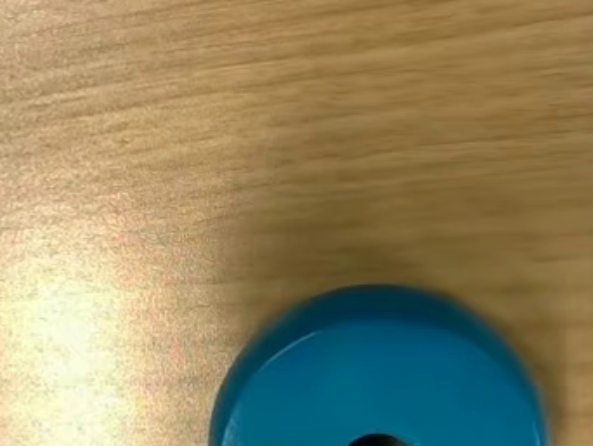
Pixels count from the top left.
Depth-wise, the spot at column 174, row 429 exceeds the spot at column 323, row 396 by 0.025 m.
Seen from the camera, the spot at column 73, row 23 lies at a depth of 0.137 m.
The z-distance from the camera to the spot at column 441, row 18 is 0.131 m.
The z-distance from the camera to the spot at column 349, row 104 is 0.135 m.
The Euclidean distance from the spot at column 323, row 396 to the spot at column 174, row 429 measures 0.043 m.
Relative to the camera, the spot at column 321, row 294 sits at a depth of 0.141 m.
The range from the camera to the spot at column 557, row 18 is 0.129 m.
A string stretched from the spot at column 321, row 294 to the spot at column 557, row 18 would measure 0.072 m.
